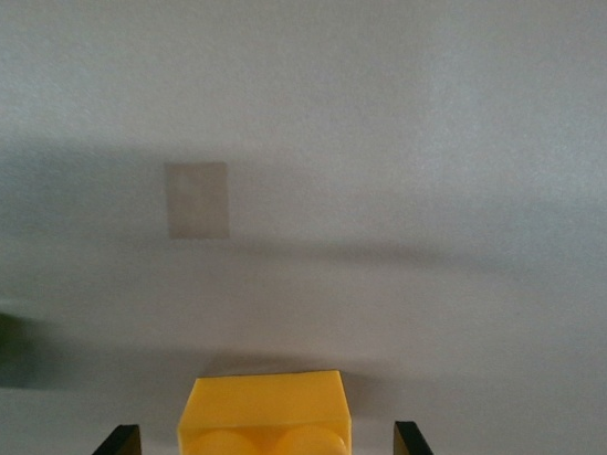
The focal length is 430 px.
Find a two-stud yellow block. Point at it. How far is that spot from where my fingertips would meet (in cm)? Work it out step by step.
Where the fingertips would meet: pixel (269, 431), depth ≈ 16.4 cm
Two-stud yellow block: pixel (257, 435), depth ≈ 15.6 cm
Ahead = object depth - fingertip depth = 15.6 - 16.4 = -0.8 cm
Right of the fingertips ≈ -0.4 cm
Down from the fingertips ≈ -0.2 cm
Distance = sqrt(ahead^2 + right^2 + down^2) = sqrt((-0.8)^2 + (-0.4)^2 + (-0.2)^2) = 0.9 cm
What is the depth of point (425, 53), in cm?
15.8
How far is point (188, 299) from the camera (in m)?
0.176
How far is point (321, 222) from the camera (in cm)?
17.1
